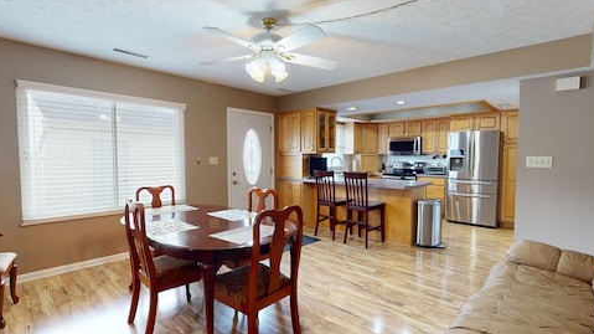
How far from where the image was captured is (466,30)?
109 inches

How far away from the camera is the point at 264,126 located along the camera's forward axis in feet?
18.1

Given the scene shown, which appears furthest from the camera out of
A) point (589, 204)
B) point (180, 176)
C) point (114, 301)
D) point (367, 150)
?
point (367, 150)

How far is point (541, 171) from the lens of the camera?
3.40m

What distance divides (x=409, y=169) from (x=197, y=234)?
5764 mm

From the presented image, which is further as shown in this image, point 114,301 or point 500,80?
point 500,80

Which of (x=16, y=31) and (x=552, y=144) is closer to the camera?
(x=16, y=31)

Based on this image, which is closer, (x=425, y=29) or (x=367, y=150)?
(x=425, y=29)

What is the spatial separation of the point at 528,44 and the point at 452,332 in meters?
3.02

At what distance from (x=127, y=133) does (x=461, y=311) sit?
382 centimetres

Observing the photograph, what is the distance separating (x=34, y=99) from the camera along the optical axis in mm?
3107

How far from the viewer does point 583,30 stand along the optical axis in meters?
2.79

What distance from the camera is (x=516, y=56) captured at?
3.24 m

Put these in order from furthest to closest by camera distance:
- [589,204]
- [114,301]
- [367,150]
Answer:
1. [367,150]
2. [589,204]
3. [114,301]

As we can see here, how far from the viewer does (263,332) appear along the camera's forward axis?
7.29 ft

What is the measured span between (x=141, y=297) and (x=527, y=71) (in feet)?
14.0

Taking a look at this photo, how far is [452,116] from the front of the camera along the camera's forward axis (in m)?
6.25

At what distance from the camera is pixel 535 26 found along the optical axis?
2.70 metres

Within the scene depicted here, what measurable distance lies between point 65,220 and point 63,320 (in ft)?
4.41

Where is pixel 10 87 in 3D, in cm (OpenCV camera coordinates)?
(-274, -76, 295)

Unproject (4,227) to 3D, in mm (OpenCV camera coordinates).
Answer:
(-2801, 582, 2935)

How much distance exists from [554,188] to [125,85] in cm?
491

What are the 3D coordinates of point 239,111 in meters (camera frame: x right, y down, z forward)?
(-0.92, -0.89, 5.02)
